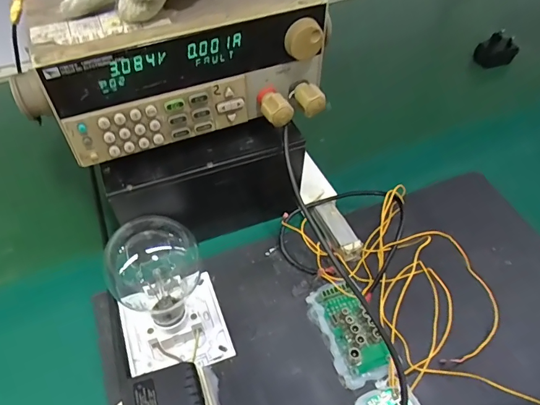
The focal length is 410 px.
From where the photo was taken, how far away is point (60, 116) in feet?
0.960

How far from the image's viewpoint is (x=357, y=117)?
3.393 ft

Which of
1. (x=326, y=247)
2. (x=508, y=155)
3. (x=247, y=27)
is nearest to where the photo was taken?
(x=247, y=27)

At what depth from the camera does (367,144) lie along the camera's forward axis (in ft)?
3.390

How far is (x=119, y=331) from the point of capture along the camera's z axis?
35.7 centimetres

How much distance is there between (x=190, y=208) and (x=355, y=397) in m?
0.250

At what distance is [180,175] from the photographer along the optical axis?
351 millimetres

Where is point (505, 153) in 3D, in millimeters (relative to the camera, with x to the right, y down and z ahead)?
(389, -80, 710)

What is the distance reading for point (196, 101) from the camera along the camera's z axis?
1.072 ft

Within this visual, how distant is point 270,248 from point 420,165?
0.602 m

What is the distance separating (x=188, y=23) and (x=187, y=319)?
233 mm

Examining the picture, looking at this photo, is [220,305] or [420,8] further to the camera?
[420,8]

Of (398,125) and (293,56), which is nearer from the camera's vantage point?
(293,56)

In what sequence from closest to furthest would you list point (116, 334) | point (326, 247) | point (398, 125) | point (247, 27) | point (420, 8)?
point (247, 27) < point (116, 334) < point (326, 247) < point (420, 8) < point (398, 125)

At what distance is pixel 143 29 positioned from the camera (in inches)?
11.42

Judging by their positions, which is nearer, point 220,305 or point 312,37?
point 312,37

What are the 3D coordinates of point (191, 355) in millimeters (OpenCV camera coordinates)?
(-68, 131, 345)

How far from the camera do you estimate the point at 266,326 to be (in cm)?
37.0

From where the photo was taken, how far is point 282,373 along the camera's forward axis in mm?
342

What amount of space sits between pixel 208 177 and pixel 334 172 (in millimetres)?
715

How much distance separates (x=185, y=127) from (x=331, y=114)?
79.1 cm

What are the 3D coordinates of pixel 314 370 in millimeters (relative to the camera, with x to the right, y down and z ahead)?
(37, 143, 346)

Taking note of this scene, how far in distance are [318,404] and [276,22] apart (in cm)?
29.9
